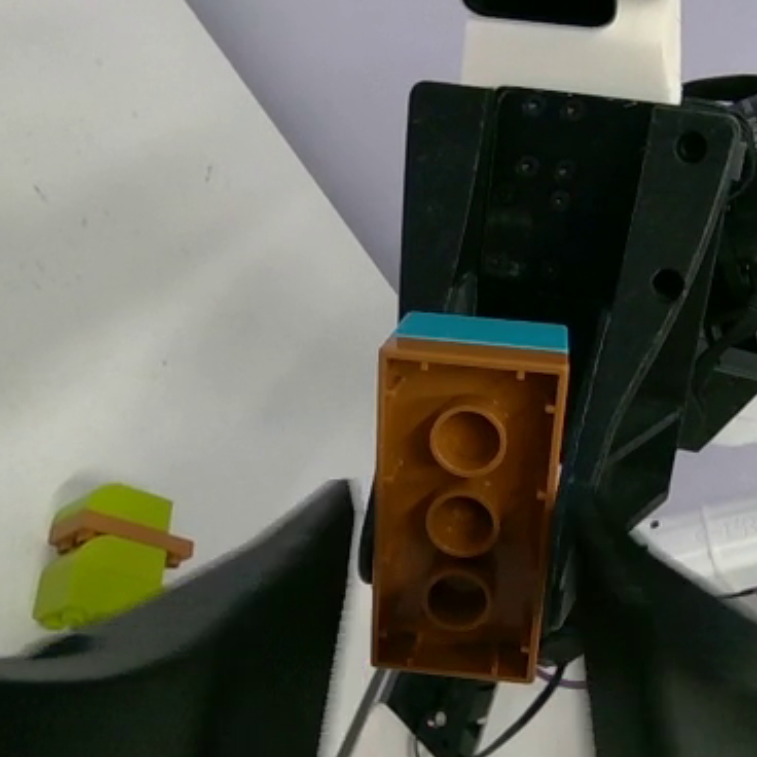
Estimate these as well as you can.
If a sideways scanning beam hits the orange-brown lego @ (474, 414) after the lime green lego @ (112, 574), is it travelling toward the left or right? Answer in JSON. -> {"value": "right"}
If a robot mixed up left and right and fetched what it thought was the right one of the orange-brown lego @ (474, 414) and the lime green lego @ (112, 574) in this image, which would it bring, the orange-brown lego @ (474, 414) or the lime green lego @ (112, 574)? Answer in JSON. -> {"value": "the lime green lego"}
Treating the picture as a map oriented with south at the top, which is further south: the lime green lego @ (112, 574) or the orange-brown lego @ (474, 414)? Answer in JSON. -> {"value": "the orange-brown lego"}
